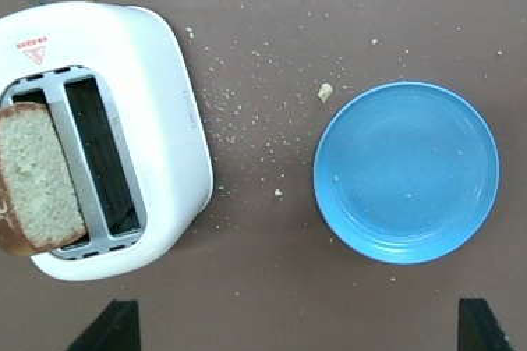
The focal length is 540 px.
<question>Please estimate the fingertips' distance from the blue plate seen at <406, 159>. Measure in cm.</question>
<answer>43.2 cm</answer>
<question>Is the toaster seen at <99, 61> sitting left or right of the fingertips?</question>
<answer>left</answer>
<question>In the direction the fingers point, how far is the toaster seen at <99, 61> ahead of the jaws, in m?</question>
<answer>0.253 m</answer>
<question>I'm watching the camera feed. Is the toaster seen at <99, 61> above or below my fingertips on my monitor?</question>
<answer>above</answer>
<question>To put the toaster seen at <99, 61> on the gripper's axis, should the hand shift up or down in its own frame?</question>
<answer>up</answer>
